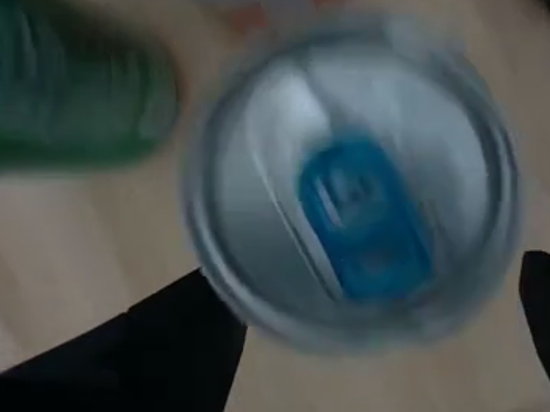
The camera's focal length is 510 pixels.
Operator question: how far should I jog the arm left/right and up/down to center on the green can?
A: left by 9 centimetres, down by 4 centimetres
B: right by 9 centimetres, up by 4 centimetres
C: left by 9 centimetres, up by 4 centimetres
D: right by 9 centimetres, down by 4 centimetres

C

Estimate the distance between the camera and the green can.
A: 44 centimetres
B: 12 centimetres
C: 84 centimetres
D: 22 centimetres

B

